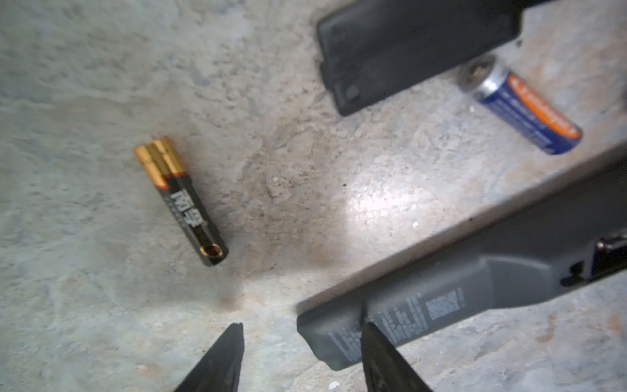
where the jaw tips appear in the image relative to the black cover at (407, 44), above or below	Below
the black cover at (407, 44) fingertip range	4 inches
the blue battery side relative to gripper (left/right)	Right
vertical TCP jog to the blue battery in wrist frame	Up by 3 inches
